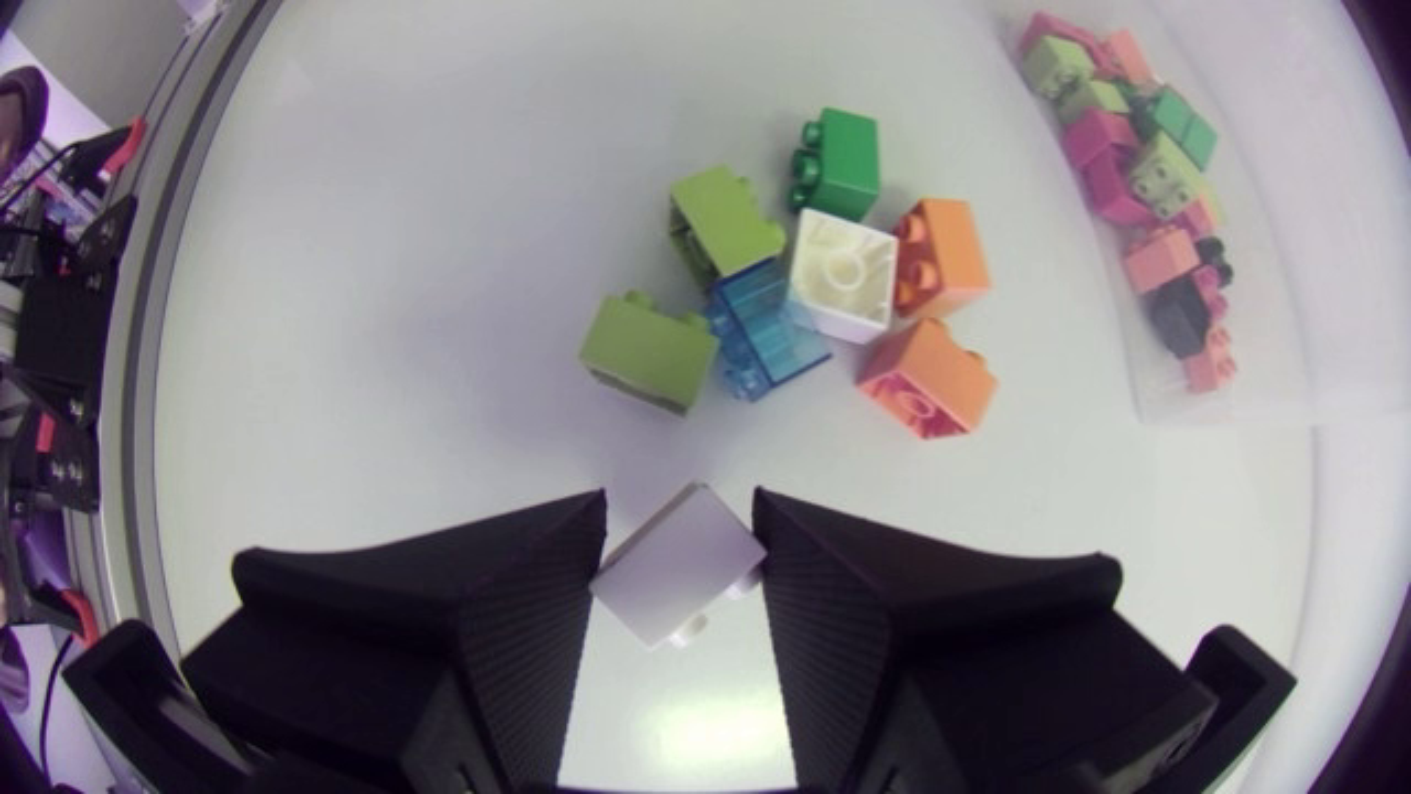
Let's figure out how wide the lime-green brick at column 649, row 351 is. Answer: 21 mm
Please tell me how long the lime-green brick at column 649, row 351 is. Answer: 31 mm
